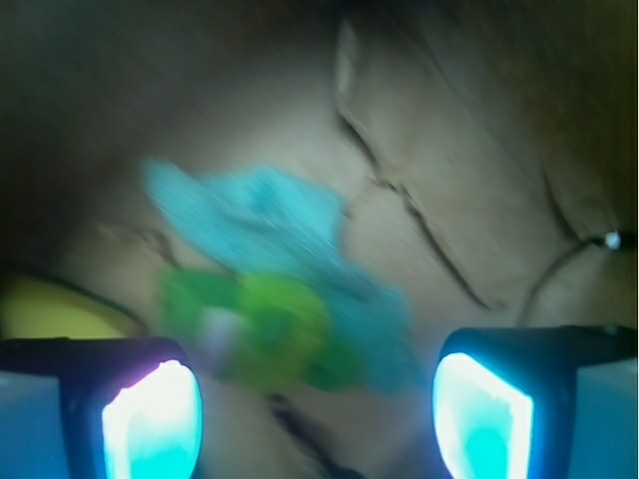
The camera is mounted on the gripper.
What is the depth value of pixel (351, 463)?
a. 6 centimeters
b. 14 centimeters
c. 3 centimeters
d. 1 centimeter
b.
What is the depth value of pixel (449, 303)?
a. 6 centimeters
b. 14 centimeters
c. 9 centimeters
b.
What is the depth value of pixel (429, 338)?
a. 14 centimeters
b. 7 centimeters
a.
What is the depth value of the blue cloth at (269, 229)?
a. 14 centimeters
b. 25 centimeters
c. 4 centimeters
d. 7 centimeters
a.
What is the depth value of pixel (141, 221)?
a. 35 centimeters
b. 14 centimeters
c. 22 centimeters
b.
What is the depth value of pixel (167, 182)?
a. 6 centimeters
b. 14 centimeters
c. 30 centimeters
b.
Estimate how far from the lens pixel (148, 320) is.
a. 14 centimeters
b. 59 centimeters
c. 28 centimeters
d. 123 centimeters
a.
Let me check the distance from the blue cloth at (269, 229) to pixel (354, 181).
a. 4 centimeters
b. 6 centimeters
a.
